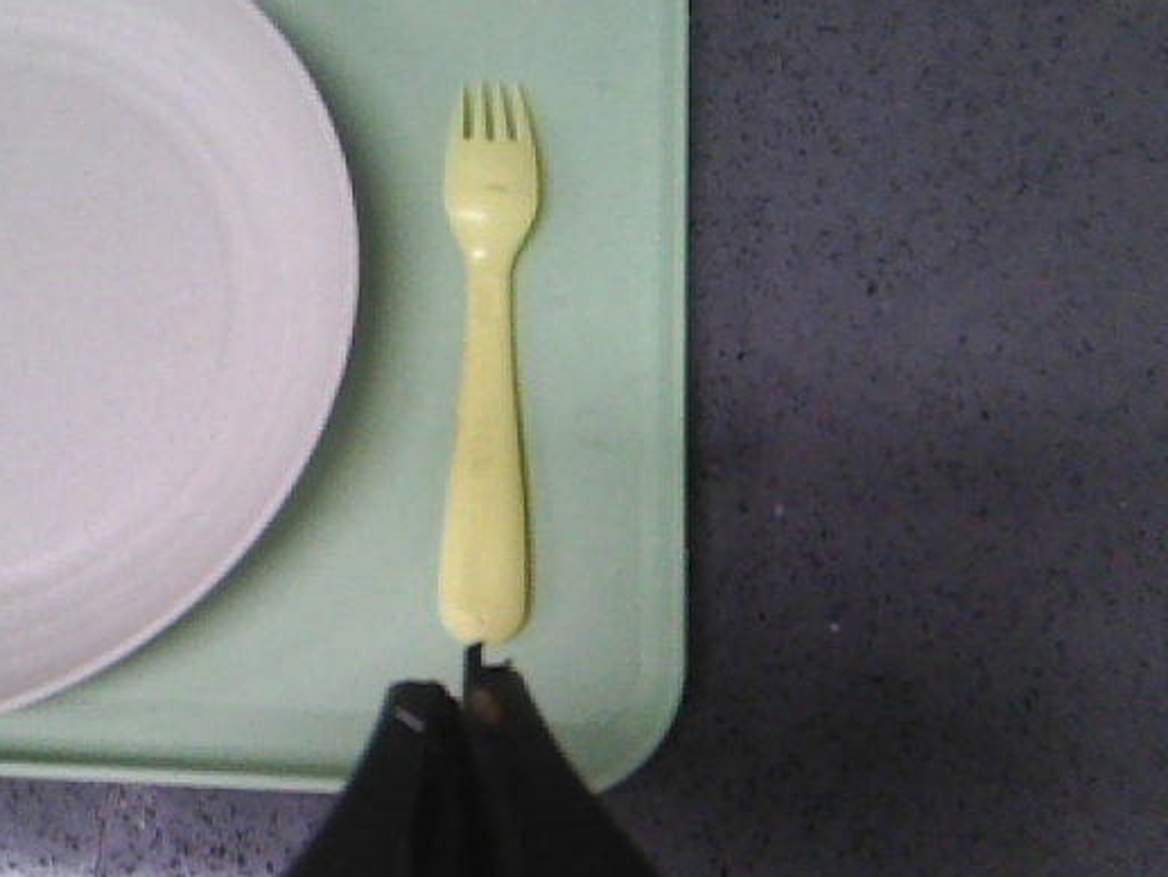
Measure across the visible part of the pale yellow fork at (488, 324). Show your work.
True size ≈ 15.6 cm
Edges: (485, 640), (491, 84)
Apparent size = sqrt((491 - 485)^2 + (640 - 84)^2) = 556 px
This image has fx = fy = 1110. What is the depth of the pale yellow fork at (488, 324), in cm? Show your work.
Distance from the camera = focal length * true size / apparent size = 1110 * 15.6 / 556 = 31.1 cm
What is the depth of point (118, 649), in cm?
25.3
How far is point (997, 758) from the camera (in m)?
0.268
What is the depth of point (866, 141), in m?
0.309
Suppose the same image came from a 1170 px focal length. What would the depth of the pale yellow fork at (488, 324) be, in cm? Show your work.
Distance from the camera = focal length * true size / apparent size = 1170 * 15.6 / 556 = 32.8 cm
